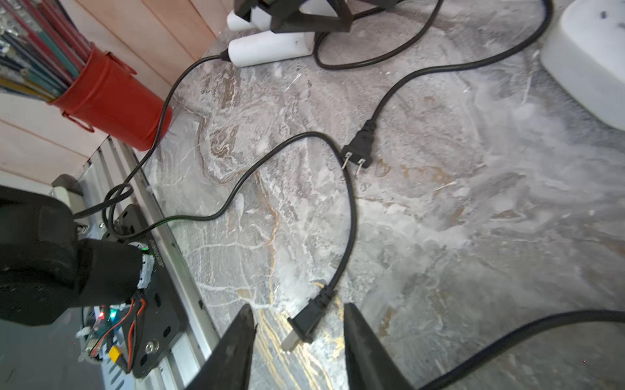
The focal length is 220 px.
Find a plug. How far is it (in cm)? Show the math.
Pixel: (356, 150)
Edges: (352, 139), (371, 156)
Size in the image = √((371 - 352)² + (156 - 139)²) = 25 px
Actual size ≈ 2.2 cm
Depth = focal length × actual size / size in the image = 220 × 2.2 / 25 = 19.4 cm
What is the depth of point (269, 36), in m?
0.28
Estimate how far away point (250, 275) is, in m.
0.21
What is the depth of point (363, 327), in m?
0.08
